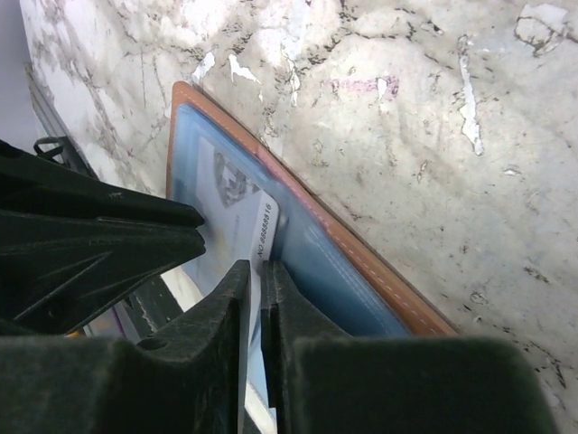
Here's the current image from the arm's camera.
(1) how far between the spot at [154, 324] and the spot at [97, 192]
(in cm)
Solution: Roughly 20.1 cm.
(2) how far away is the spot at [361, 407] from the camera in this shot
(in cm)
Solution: 3.0 cm, roughly.
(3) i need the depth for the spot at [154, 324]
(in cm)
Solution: It's roughly 32.6 cm from the lens.
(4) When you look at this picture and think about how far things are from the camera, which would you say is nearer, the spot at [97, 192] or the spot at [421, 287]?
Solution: The spot at [421, 287] is nearer.
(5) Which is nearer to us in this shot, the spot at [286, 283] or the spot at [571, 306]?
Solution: The spot at [571, 306], I think.
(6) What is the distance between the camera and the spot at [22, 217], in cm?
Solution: Somewhere near 13.6 cm.
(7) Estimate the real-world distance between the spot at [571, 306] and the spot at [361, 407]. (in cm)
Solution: Approximately 6.7 cm.
